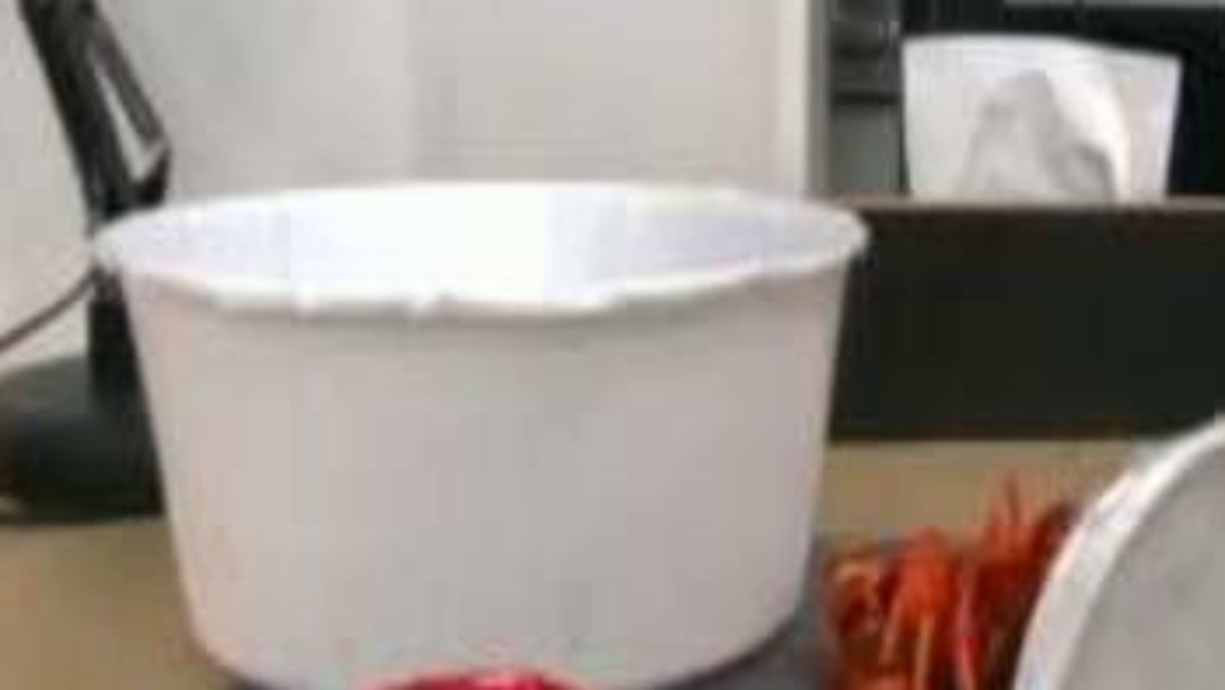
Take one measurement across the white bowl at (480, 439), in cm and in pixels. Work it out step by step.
Actual size ≈ 18.1 cm
Opposite edges: (160, 447), (825, 431)
Size in the image = sqrt((825 - 160)^2 + (447 - 431)^2) = 665 px
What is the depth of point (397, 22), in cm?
81.7
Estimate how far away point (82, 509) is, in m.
0.633
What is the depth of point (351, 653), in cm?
44.6
